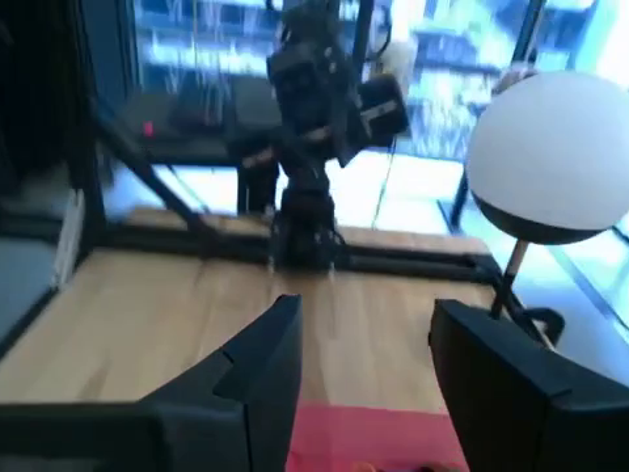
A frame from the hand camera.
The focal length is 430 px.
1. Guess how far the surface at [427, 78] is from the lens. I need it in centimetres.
322.5cm
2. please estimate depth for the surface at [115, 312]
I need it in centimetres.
62.9cm
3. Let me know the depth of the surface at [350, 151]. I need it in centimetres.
45.5cm
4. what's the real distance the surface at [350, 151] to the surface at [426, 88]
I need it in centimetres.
310.2cm
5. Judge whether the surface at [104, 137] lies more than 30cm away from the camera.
yes
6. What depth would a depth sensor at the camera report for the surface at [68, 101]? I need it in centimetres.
63.5cm
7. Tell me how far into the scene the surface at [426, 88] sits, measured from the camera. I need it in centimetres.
325.5cm
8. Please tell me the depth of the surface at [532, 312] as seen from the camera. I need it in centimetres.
69.9cm
